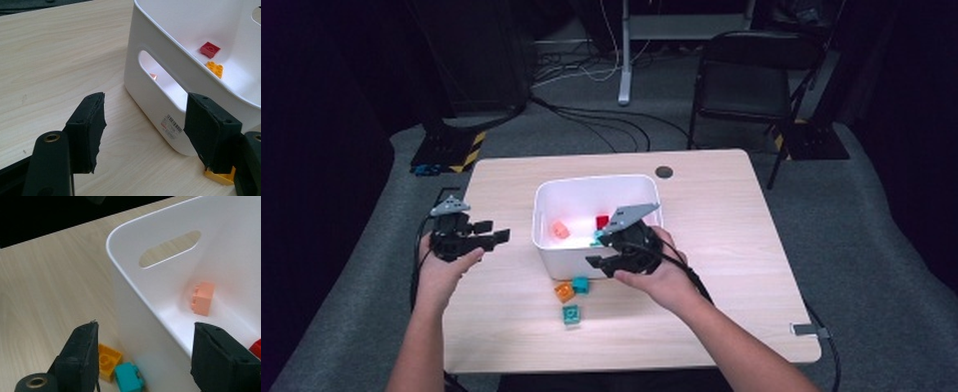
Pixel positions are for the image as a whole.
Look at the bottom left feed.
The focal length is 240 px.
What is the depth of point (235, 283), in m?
0.309
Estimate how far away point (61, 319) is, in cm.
33.3
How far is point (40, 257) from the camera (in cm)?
41.1
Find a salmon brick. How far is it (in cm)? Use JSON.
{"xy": [204, 297], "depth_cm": 30.5}
